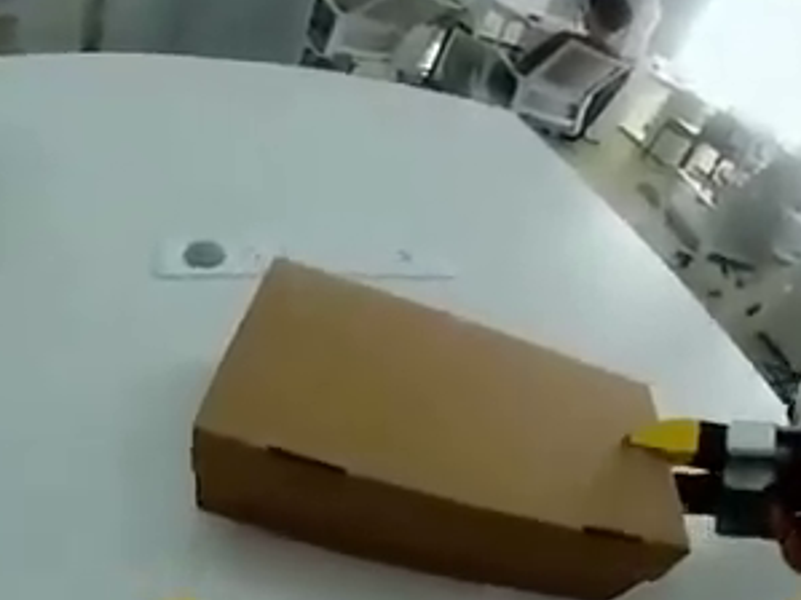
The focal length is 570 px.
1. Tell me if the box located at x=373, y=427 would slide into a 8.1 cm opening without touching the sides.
No
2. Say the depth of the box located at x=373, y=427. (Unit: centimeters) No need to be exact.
30 cm
